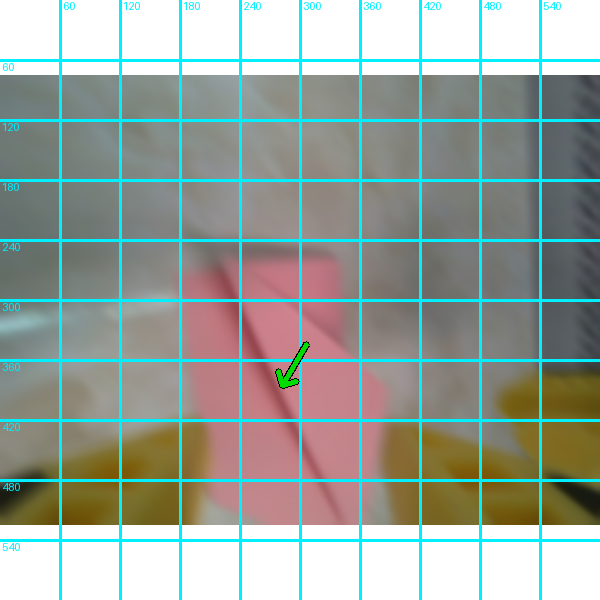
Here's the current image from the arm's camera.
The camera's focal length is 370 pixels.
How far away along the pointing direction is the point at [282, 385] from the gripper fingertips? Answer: About 80mm.
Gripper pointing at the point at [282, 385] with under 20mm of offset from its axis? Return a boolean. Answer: False
